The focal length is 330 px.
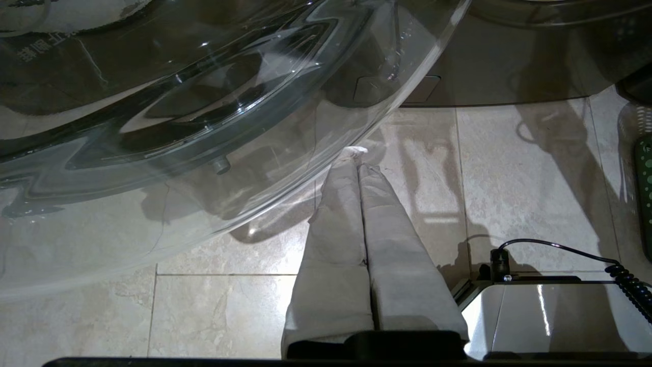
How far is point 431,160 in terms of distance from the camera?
77.2 centimetres

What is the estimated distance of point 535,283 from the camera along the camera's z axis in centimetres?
46.7

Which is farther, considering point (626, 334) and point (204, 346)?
point (204, 346)

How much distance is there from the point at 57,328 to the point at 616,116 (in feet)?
4.463

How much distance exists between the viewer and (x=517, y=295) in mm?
462

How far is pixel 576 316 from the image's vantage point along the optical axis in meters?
0.456

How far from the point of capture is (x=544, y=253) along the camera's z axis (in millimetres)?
725

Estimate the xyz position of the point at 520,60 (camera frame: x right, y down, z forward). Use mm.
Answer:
(360, -232, 606)

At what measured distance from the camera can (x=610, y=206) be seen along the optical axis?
0.755 meters

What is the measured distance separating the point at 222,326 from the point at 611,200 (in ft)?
2.998

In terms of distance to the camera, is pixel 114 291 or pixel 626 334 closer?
pixel 626 334

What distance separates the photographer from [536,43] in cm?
55.4

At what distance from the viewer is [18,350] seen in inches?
26.57

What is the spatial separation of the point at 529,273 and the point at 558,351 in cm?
29.6

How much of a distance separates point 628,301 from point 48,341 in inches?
40.32

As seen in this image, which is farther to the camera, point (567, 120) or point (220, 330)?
point (567, 120)

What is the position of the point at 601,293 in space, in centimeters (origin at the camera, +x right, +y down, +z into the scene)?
(39.0, 15.1, 46.4)

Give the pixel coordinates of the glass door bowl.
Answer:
(178, 117)
